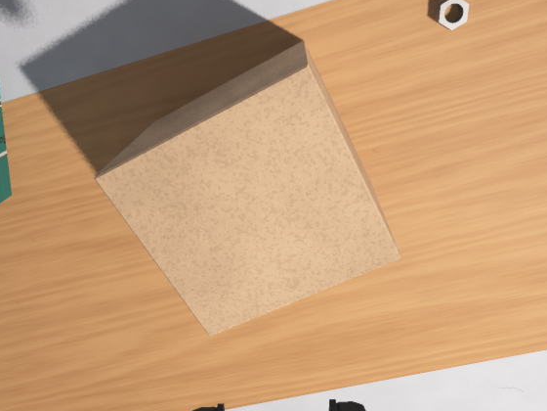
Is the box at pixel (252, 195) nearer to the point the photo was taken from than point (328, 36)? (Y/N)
Y
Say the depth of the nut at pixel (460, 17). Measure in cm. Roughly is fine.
21 centimetres
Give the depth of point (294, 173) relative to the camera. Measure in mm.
165 millimetres
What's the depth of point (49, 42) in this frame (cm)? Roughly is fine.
23 centimetres
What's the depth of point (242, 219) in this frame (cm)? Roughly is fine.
17 centimetres
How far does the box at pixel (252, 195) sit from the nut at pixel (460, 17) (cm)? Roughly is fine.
13 centimetres
